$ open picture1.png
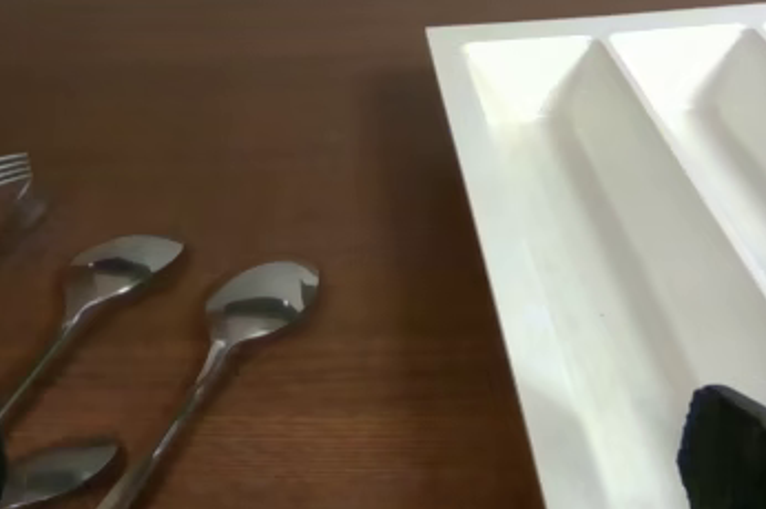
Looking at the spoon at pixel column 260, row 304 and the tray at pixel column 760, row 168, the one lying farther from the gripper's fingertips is the tray.
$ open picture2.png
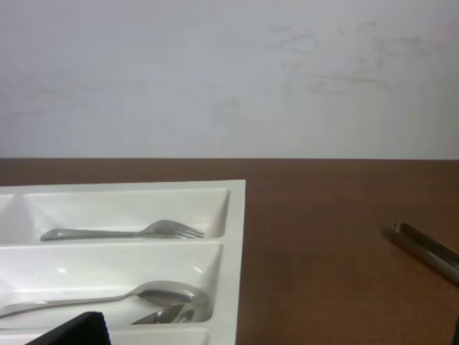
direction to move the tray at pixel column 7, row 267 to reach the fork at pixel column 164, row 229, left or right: right
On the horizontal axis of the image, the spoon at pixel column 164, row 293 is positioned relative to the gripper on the left.
